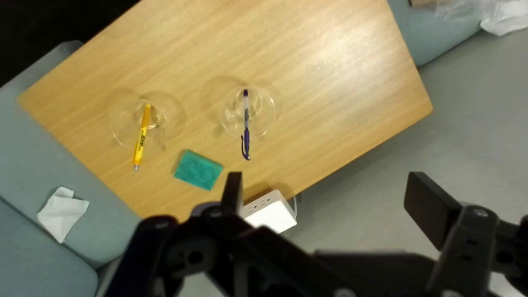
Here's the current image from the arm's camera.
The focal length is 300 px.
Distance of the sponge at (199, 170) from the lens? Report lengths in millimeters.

613 millimeters

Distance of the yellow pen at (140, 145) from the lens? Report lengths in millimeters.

556 millimeters

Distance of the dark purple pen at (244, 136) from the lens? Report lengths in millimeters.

588 millimeters

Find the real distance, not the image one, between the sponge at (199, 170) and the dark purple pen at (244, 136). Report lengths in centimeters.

12 centimeters

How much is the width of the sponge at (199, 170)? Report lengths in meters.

0.08 meters

